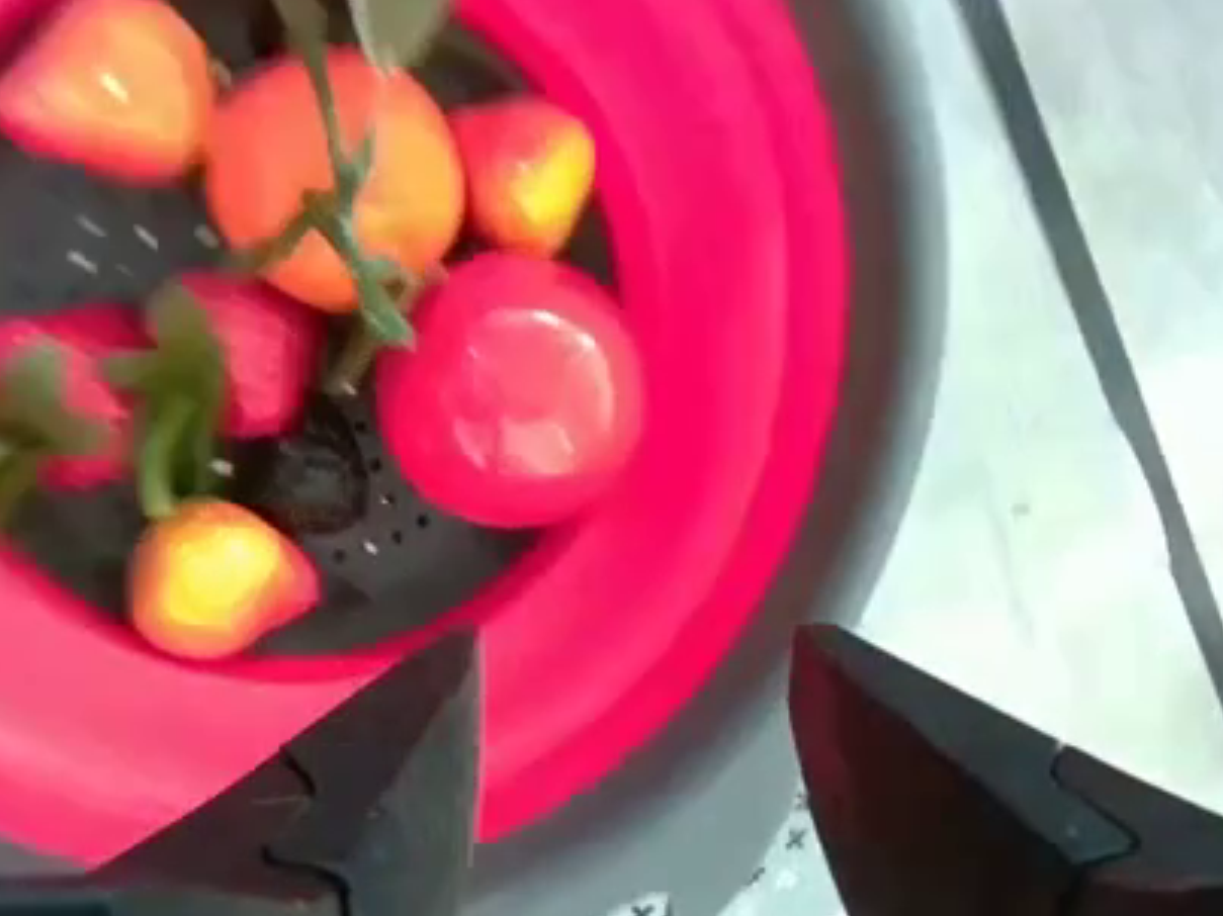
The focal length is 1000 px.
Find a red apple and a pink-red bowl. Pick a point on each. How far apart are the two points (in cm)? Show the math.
Red apple: at (508, 392), depth: about 18.5 cm
Pink-red bowl: at (754, 244), depth: about 19.3 cm
Difference across the image: about 5.6 cm
Depth difference = 19.3 - 18.5 = 0.8 cm
Total distance = sqrt(difference across the image^2 + depth difference^2) = sqrt(5.6^2 + 0.8^2) = 5.7 cm
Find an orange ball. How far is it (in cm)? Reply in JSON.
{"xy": [295, 156], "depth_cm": 16.4}
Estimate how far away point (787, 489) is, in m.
0.19
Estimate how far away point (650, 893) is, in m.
0.17
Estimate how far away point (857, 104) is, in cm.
17.3
